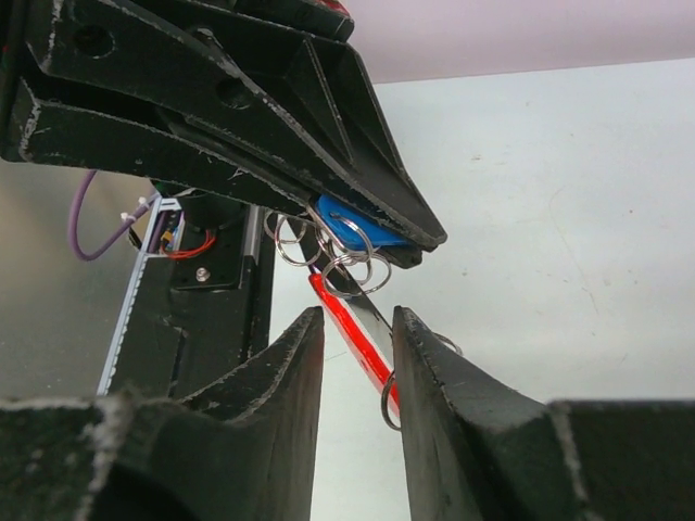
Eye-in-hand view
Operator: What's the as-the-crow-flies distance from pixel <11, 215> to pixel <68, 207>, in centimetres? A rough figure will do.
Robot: about 7 cm
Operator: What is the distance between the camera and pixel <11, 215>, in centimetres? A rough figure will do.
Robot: about 58 cm
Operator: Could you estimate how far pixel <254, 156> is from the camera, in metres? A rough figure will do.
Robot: about 0.14 m
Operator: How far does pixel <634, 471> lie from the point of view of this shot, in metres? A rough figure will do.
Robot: about 0.03 m
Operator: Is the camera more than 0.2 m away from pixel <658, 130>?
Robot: yes
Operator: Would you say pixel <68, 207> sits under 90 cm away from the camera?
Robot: yes
